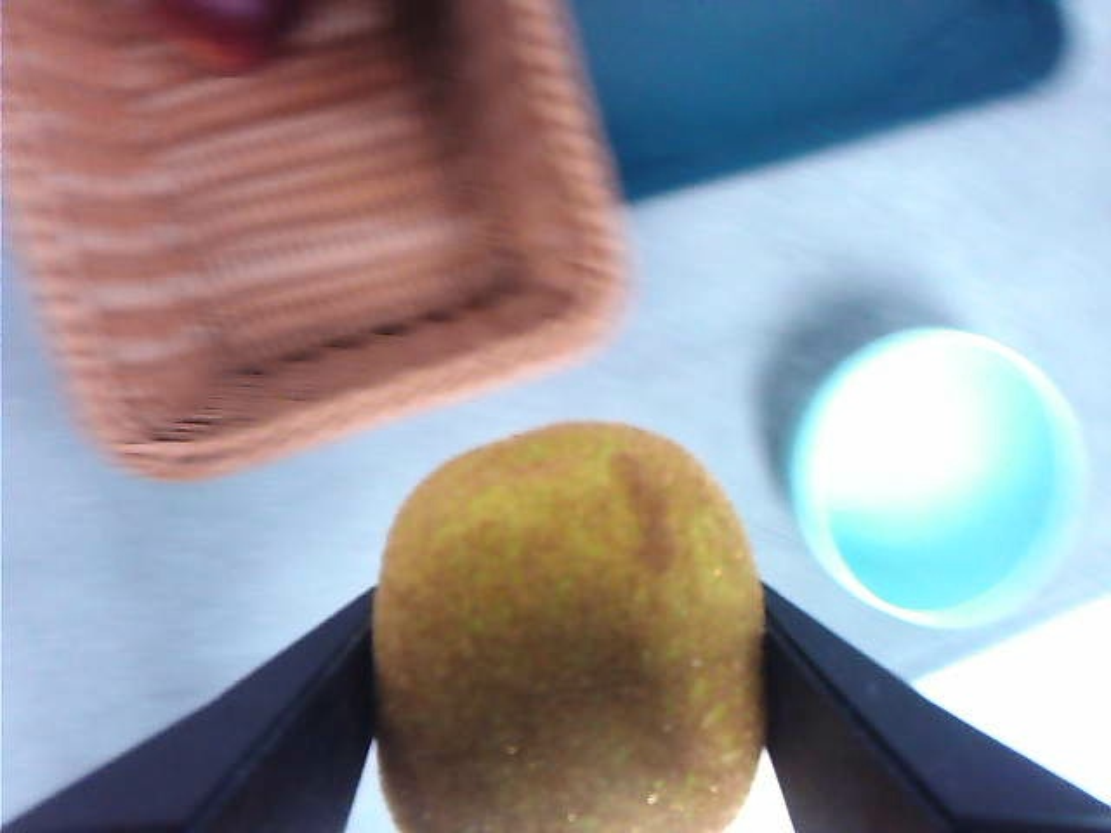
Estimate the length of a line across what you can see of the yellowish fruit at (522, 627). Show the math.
True size ≈ 4.9 cm
Edges: (374, 627), (762, 627)
Size in the image = 762 − 374 = 388 px
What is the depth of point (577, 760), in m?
0.088
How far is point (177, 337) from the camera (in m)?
0.314
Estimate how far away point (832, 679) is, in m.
0.090
